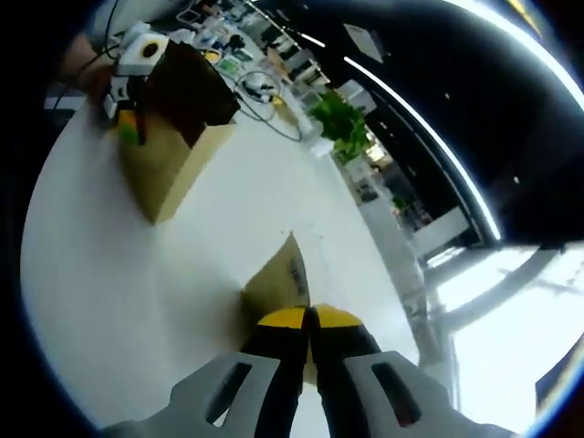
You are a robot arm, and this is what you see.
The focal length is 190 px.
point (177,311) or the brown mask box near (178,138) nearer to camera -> the brown mask box near (178,138)
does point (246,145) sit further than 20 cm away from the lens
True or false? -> true
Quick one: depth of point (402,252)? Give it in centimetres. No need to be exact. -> 99 cm
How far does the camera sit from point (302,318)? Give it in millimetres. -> 96 mm
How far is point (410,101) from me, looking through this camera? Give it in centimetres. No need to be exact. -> 320 cm
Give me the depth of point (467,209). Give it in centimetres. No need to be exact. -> 377 cm
